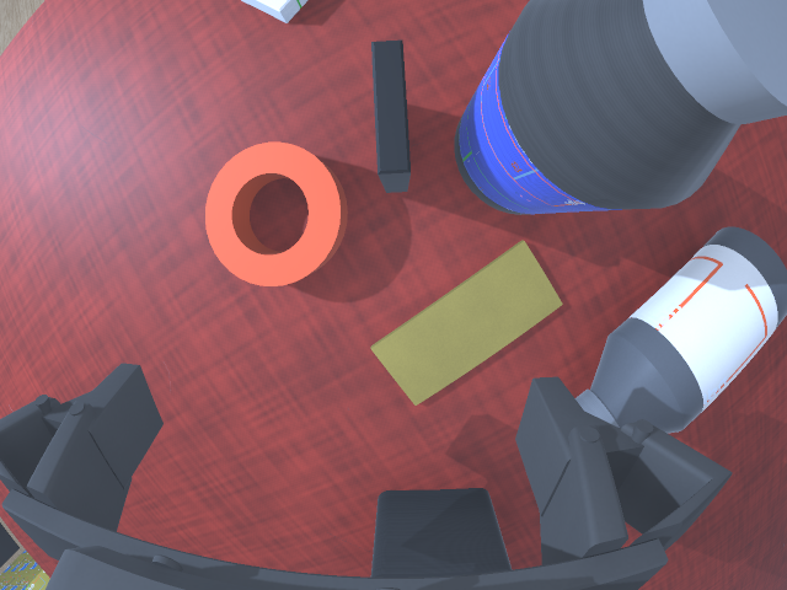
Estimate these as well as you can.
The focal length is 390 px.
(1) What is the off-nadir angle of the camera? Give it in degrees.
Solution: 10
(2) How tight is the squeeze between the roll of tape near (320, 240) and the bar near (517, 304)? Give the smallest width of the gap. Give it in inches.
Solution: 1.6
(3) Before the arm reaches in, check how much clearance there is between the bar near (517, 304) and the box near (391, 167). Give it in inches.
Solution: 1.8
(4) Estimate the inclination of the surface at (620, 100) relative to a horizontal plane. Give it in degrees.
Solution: 59
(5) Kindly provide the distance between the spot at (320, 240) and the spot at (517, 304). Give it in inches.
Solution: 3.4
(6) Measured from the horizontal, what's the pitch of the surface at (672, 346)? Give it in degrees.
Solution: 48
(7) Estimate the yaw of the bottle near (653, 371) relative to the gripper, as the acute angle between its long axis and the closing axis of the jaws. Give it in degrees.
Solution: 39
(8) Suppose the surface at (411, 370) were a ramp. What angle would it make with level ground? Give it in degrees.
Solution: 0
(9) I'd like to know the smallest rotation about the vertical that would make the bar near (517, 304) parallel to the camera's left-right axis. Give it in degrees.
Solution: 36
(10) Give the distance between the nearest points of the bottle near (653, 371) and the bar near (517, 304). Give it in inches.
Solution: 1.0
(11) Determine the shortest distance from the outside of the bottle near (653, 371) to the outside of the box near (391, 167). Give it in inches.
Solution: 4.1
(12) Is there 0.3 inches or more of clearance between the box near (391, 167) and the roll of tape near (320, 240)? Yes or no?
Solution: Yes.
